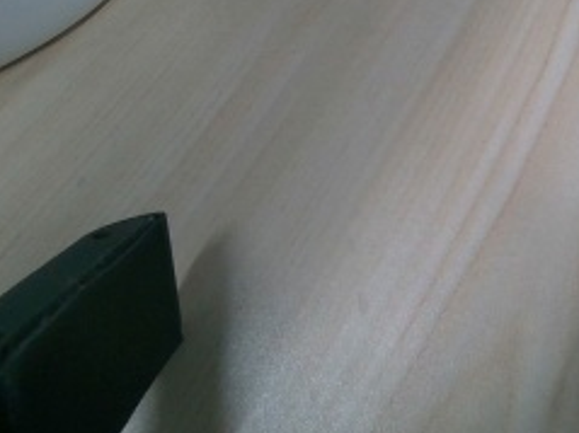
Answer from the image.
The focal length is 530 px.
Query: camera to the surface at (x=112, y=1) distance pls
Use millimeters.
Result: 144 mm
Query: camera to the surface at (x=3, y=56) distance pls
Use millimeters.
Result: 136 mm
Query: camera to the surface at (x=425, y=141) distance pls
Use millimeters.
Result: 114 mm
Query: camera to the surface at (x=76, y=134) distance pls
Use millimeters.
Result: 127 mm
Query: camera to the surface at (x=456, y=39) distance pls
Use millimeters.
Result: 125 mm
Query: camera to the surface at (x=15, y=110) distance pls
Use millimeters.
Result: 132 mm
